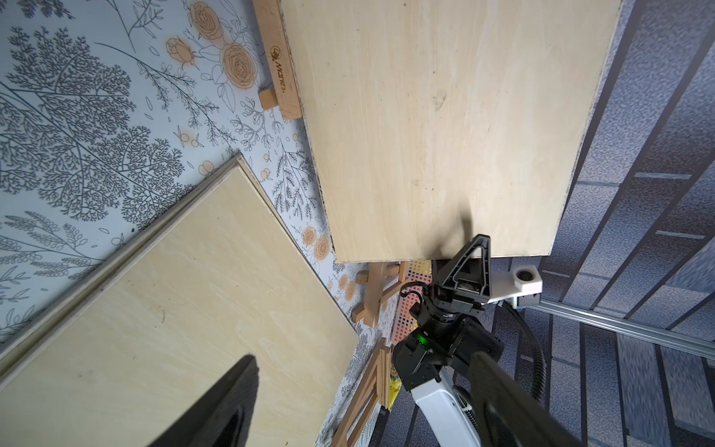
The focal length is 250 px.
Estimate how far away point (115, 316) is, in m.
0.193
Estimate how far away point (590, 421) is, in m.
0.694
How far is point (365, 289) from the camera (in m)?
0.591
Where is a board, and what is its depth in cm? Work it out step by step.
Position in the image: (448, 92)
Endpoints: (307, 130), (584, 130)
Apparent size = 584 - 307 = 277 px
Physical size ≈ 28.4 cm
Distance from the camera = focal length · physical size / apparent size = 250 · 28.4 / 277 = 25.6 cm
